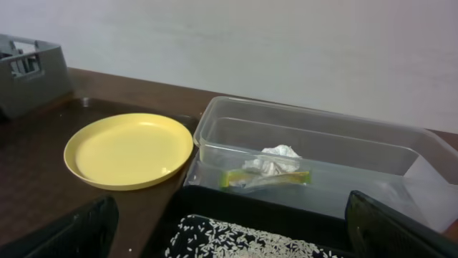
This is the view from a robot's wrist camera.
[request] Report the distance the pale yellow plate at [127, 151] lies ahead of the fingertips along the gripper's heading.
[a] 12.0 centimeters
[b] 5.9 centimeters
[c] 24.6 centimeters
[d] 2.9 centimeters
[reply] c
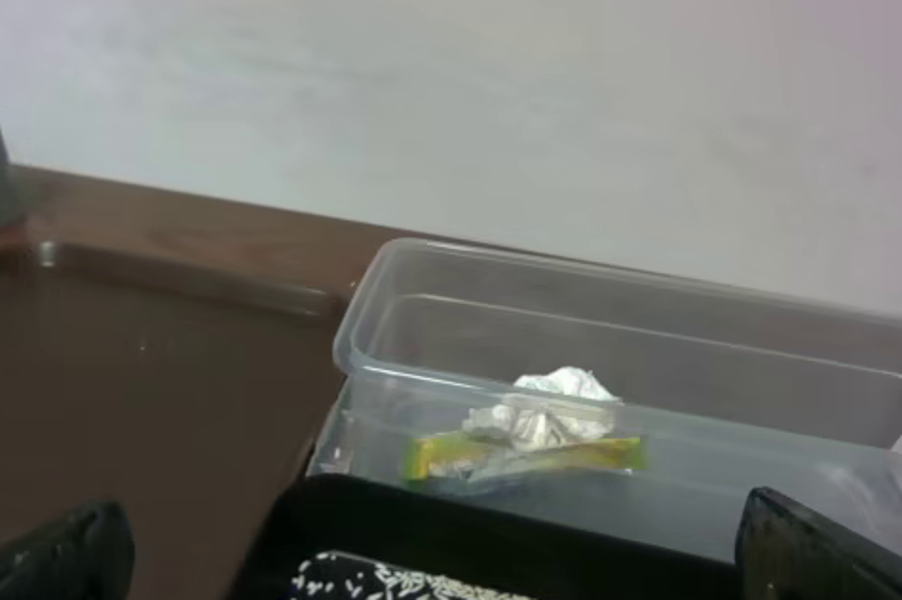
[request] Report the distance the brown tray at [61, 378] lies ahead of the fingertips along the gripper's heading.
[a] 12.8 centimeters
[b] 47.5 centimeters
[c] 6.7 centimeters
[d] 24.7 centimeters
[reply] d
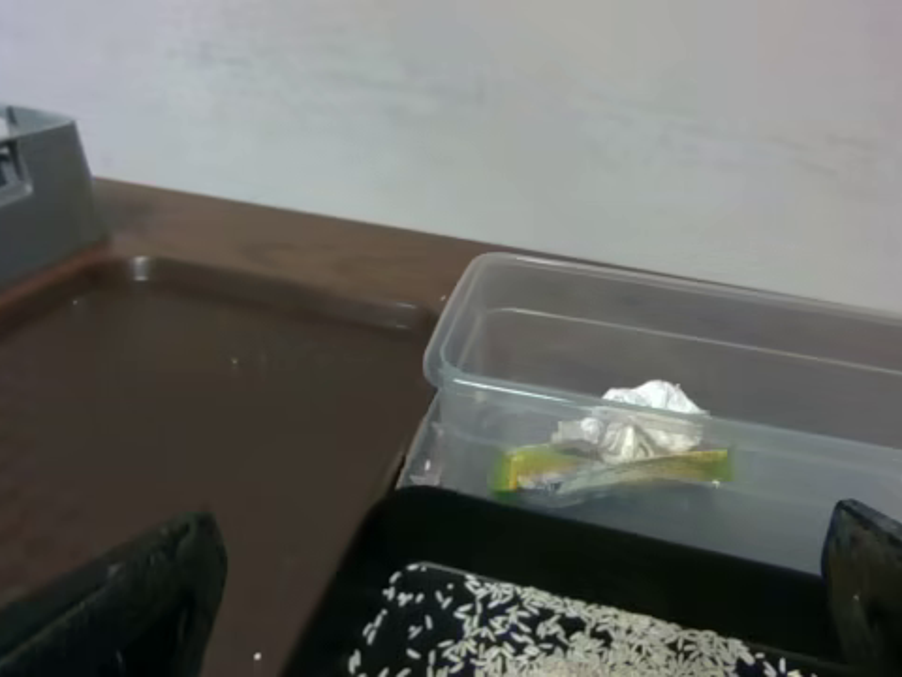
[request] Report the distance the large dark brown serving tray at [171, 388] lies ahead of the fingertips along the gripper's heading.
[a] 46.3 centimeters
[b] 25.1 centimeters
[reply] b
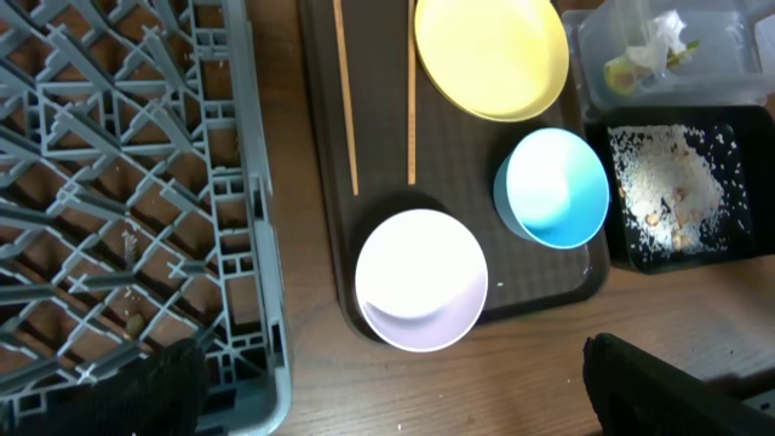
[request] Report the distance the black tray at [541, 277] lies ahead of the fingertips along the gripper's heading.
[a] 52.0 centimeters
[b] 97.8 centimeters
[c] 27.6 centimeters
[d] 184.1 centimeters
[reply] c
